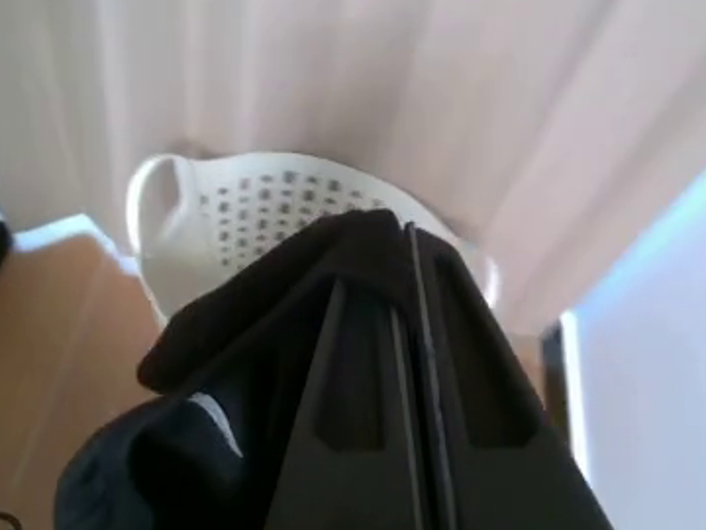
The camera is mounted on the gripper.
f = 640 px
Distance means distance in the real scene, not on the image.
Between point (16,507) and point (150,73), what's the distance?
approx 0.631 m
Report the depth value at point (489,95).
The camera is 0.790 m from point (489,95).
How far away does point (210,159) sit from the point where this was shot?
Depth: 0.961 m.
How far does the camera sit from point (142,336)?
1.079 m, roughly.
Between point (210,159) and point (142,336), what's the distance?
Roughly 0.334 m in a straight line.
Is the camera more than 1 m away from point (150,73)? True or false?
false
